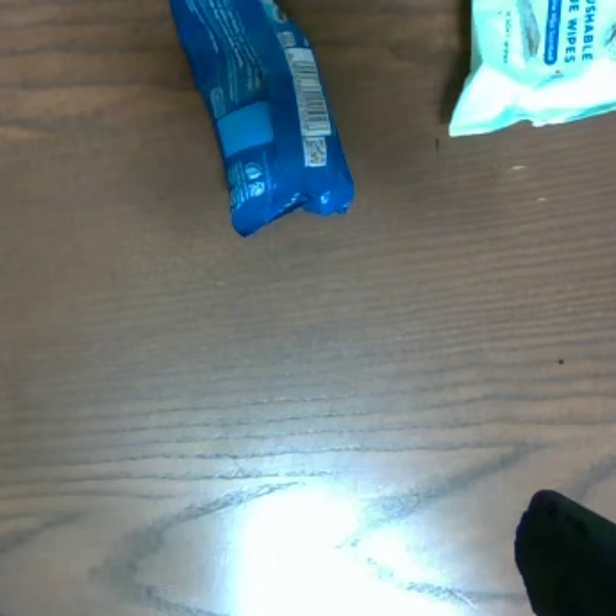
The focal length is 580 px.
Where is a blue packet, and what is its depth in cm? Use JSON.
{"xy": [243, 43], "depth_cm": 23.3}
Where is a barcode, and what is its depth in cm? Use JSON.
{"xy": [302, 66], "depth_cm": 23.3}
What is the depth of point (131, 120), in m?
0.269
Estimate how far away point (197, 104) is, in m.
0.267
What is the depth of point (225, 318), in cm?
27.4
